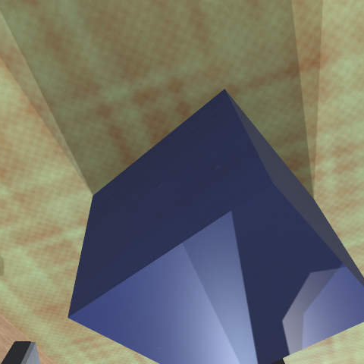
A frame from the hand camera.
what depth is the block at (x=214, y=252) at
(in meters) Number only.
0.051
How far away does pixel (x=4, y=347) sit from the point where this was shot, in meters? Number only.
1.650
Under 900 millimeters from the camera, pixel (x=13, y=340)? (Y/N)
N
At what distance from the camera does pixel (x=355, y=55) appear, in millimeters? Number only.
69
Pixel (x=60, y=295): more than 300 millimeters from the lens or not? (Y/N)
N
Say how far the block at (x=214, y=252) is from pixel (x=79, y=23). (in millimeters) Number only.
47
